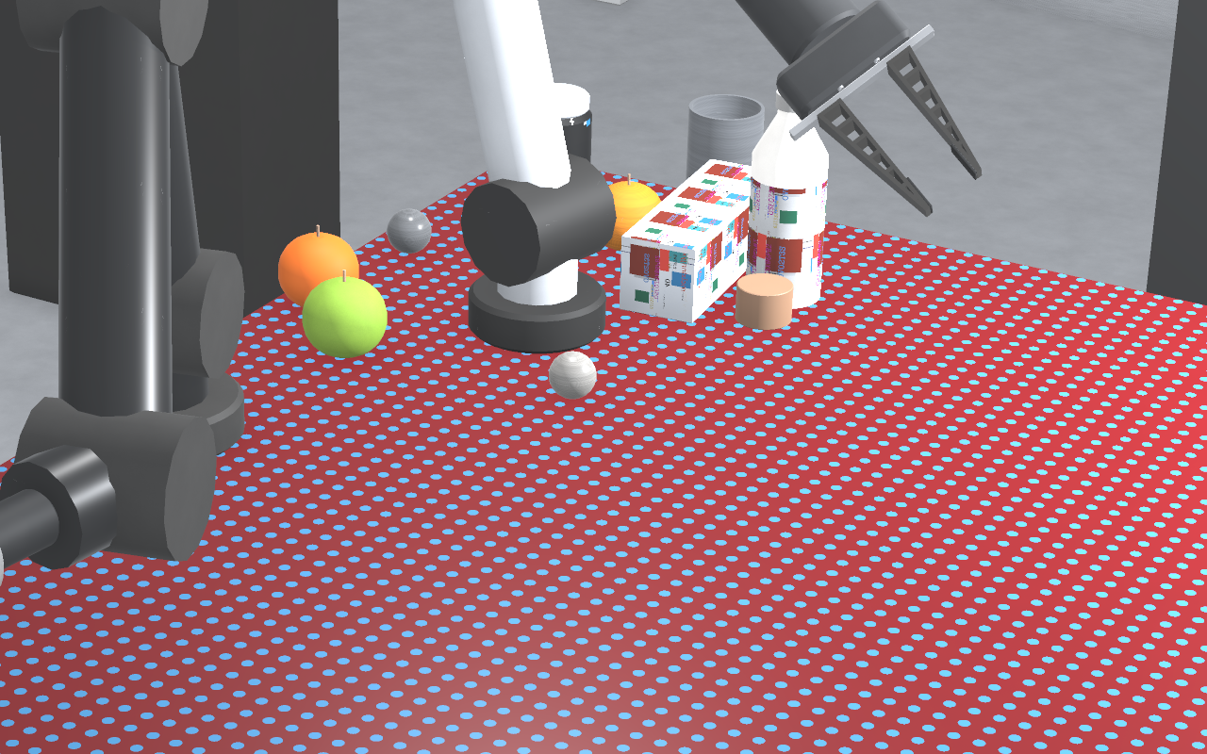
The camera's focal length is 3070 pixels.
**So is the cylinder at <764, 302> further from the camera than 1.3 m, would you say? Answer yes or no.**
yes

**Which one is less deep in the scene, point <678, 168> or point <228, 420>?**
point <228, 420>

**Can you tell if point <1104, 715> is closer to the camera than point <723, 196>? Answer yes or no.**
yes

